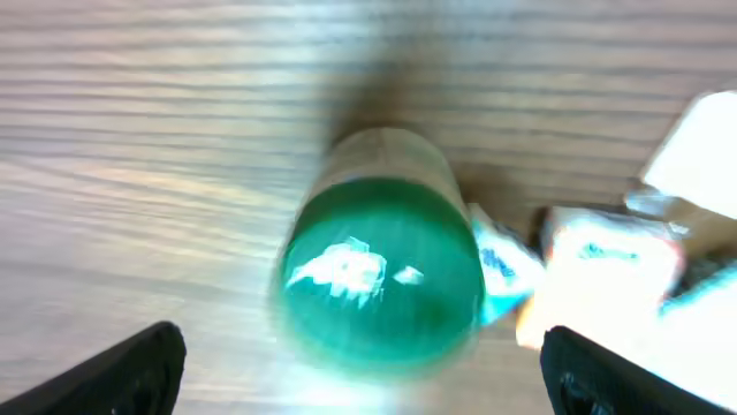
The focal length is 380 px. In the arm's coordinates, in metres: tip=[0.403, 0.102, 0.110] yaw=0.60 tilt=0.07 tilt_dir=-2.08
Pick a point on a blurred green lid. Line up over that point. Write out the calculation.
Blurred green lid: pixel (380, 271)
Spot straight below the gripper: (369, 283)
Error right in the image ≈ 0.003 m
Error up in the image ≈ 0.005 m
Image right, in the arm's axes = (cos(yaw), sin(yaw)) = (cos(0.60), sin(0.60)) = (0.825, 0.565)
Image up, in the arm's axes = (-sin(yaw), cos(yaw)) = (-0.565, 0.825)
Move = error right × image right + error up × image up = 0.003 × (0.825, 0.565) + 0.005 × (-0.565, 0.825) = (0.000, 0.006) m
New position = tip + move = (0.403, 0.102) + (0.000, 0.006) = (0.403, 0.108) m
Distance to move = √(0.000² + 0.006²) = 0.006 m
Lined up before the move (within 0.02 m)? 0.006 < 0.02, so yes
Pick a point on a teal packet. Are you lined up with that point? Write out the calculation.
Teal packet: pixel (501, 265)
Spot straight below the gripper: (369, 283)
Error right in the image ≈ 0.059 m
Error up in the image ≈ -0.029 m, after correcting for the viewing angle (in raw pixels, the point is above the landing spot)
Image right, in the arm's axes = (cos(yaw), sin(yaw)) = (cos(0.60), sin(0.60)) = (0.825, 0.565)
Image up, in the arm's axes = (-sin(yaw), cos(yaw)) = (-0.565, 0.825)
Move = error right × image right + error up × image up = 0.059 × (0.825, 0.565) + (-0.029) × (-0.565, 0.825) = (0.065, 0.009) m
New position = tip + move = (0.403, 0.102) + (0.065, 0.009) = (0.468, 0.111) m
Distance to move = √(0.065² + 0.009²) = 0.066 m
Lined up (within 0.02 m)? 0.066 ≥ 0.02, so no
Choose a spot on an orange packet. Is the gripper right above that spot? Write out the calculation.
Orange packet: pixel (599, 283)
Spot straight below the gripper: (369, 283)
Error right in the image ≈ 0.104 m
Error up in the image ≈ -0.035 m
Image right, in the arm's axes = (cos(yaw), sin(yaw)) = (cos(0.60), sin(0.60)) = (0.825, 0.565)
Image up, in the arm's axes = (-sin(yaw), cos(yaw)) = (-0.565, 0.825)
Move = error right × image right + error up × image up = 0.104 × (0.825, 0.565) + (-0.035) × (-0.565, 0.825) = (0.106, 0.030) m
New position = tip + move = (0.403, 0.102) + (0.106, 0.030) = (0.509, 0.132) m
Distance to move = √(0.106² + 0.030²) = 0.110 m
Lined up (within 0.02 m)? 0.110 ≥ 0.02, so no
